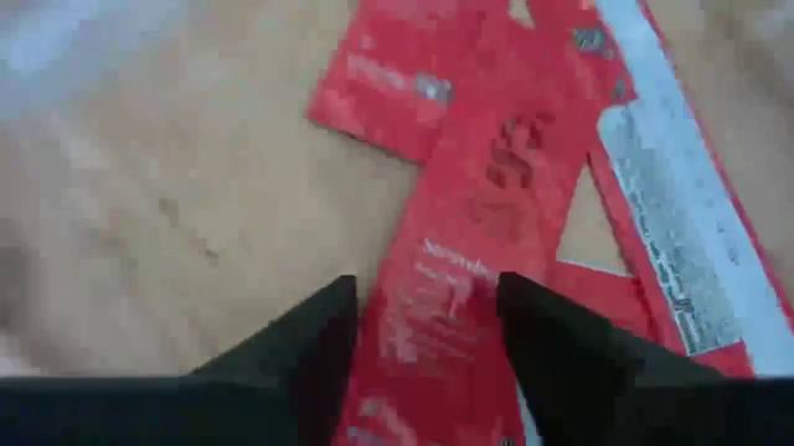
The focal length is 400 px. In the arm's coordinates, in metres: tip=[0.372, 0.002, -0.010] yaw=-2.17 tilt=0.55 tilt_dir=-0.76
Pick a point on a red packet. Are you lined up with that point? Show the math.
Red packet: pixel (478, 212)
Going straight down, the gripper lands at: (436, 292)
Error right in the picture ≈ 0.012 m
Error up in the picture ≈ 0.023 m
Picture right, in the arm's axes = (cos(yaw), sin(yaw)) = (cos(-2.17), sin(-2.17)) = (-0.564, -0.826)
Picture up, in the arm's axes = (-sin(yaw), cos(yaw)) = (0.826, -0.564)
Move = error right · picture right + error up · picture up = 0.012 · (-0.564, -0.826) + 0.023 · (0.826, -0.564) = (0.012, -0.023) m
Target = tip + move = (0.372, 0.002) + (0.012, -0.023) = (0.384, -0.021) m
Distance to move = √(0.012² + (-0.023)²) = 0.026 m
Lined up (within 0.02 m)? 0.026 ≥ 0.02, so no
